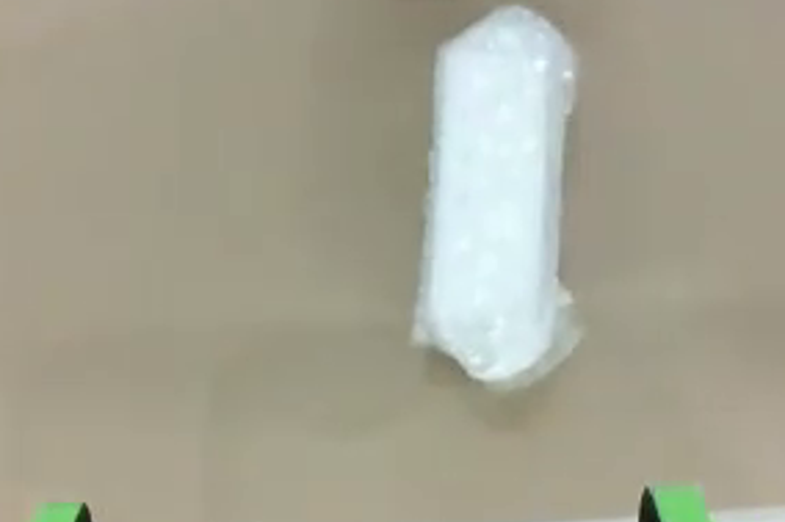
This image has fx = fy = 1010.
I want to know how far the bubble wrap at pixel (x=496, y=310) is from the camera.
It's about 41.7 centimeters away.

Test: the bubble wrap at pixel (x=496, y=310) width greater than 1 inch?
Yes.

